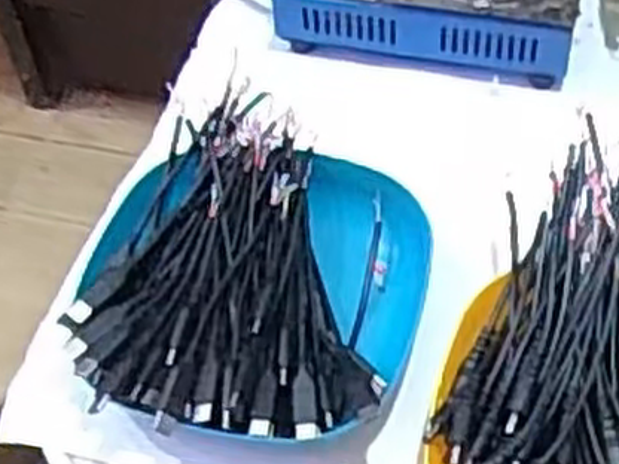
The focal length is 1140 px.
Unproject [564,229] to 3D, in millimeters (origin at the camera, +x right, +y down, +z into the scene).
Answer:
(103, -1, 455)

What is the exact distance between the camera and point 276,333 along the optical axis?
1.497 feet

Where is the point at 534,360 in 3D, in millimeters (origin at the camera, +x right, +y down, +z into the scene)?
(86, 49, 431)

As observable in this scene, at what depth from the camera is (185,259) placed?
47.3 cm

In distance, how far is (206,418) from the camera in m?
0.431

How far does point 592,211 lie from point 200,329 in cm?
16.4

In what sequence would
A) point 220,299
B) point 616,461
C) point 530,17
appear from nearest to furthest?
point 616,461, point 220,299, point 530,17

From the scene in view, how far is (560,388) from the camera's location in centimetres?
42.6

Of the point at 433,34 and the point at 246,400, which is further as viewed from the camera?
the point at 433,34

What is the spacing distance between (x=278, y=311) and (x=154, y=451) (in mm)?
74

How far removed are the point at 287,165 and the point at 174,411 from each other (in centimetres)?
12.7

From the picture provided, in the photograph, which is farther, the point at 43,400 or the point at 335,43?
the point at 335,43

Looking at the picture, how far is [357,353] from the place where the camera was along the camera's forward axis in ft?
1.528

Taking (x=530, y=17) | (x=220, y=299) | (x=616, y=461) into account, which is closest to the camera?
(x=616, y=461)

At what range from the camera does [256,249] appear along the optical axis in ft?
1.576

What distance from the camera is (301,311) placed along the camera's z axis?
467 millimetres

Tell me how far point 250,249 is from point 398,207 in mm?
68

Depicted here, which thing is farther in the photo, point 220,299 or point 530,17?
point 530,17

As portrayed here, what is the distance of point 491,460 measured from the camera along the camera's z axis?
40.8 cm

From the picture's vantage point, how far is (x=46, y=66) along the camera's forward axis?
127.1 cm

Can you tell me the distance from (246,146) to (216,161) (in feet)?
0.050

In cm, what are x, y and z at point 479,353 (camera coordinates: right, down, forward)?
(6.6, 4.7, 44.4)

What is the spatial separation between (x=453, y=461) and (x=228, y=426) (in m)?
0.084
